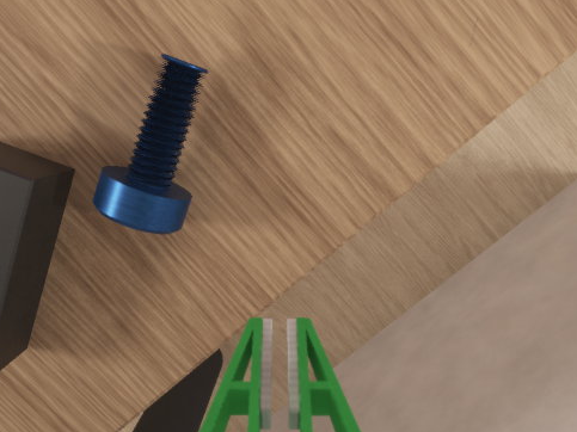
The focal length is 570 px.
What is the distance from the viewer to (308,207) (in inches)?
9.89

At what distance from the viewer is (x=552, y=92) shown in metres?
0.972

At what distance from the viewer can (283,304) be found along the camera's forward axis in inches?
41.82

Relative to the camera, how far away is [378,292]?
3.442 feet

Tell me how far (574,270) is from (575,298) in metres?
0.068

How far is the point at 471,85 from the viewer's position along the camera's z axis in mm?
239

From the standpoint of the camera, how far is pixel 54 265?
10.32 inches

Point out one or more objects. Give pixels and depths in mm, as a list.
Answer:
- bolt [154,159]: 223 mm

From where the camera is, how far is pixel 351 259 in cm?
104.0

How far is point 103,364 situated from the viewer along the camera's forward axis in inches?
10.64

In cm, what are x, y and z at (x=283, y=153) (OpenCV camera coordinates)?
(-0.2, -2.7, 24.8)

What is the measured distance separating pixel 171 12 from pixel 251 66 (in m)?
0.040

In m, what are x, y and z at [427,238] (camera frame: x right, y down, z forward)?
(0.247, 0.040, 1.026)
